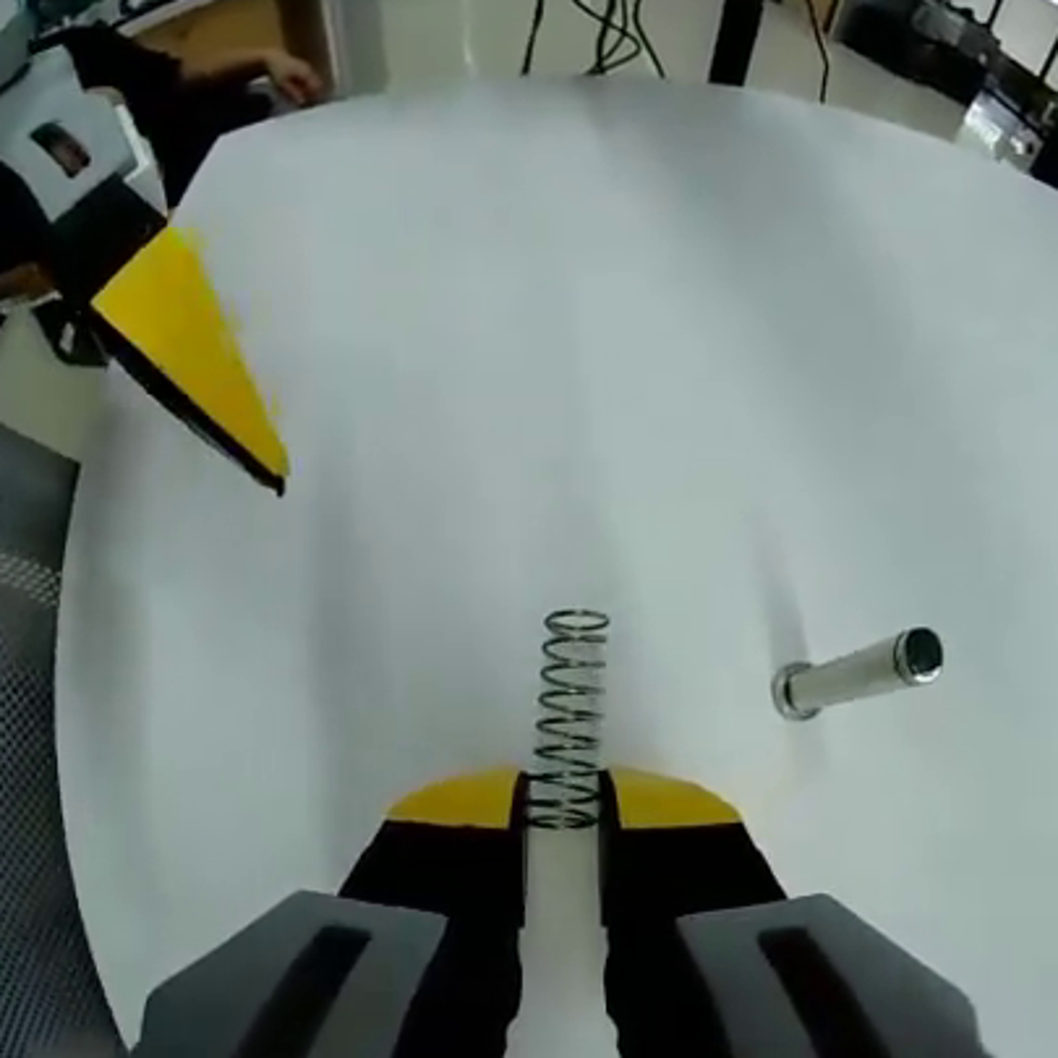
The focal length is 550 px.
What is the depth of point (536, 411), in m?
0.17
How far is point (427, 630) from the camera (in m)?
0.14
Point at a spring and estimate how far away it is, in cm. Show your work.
Location: (576, 696)
Edges: (539, 718), (602, 721)
Span in pixels = sqrt((602 - 539)^2 + (721 - 718)^2) = 63 px
Physical span: about 1.6 cm
Depth = focal length * physical span / span in pixels = 550 * 1.6 / 63 = 14.0 cm
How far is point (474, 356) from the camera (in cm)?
18.0
